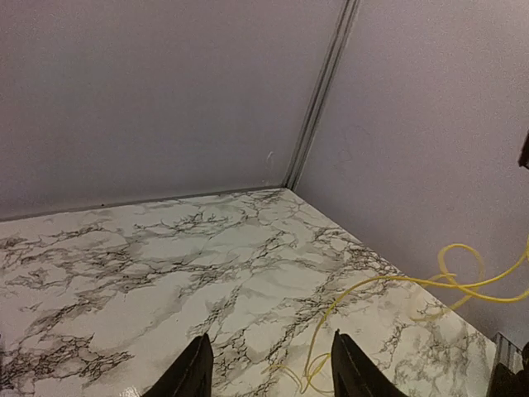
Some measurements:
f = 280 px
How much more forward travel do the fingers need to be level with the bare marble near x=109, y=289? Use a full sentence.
Along the tool axis, the bare marble near x=109, y=289 sits beyond the tool tip by 186 mm.
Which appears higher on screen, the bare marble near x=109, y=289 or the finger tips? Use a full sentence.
The bare marble near x=109, y=289 is higher in the picture.
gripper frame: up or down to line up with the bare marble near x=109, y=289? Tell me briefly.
Go down.
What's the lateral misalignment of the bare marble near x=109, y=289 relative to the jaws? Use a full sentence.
The horizontal offset in the image from the tool tip to the bare marble near x=109, y=289 is 221 mm left.
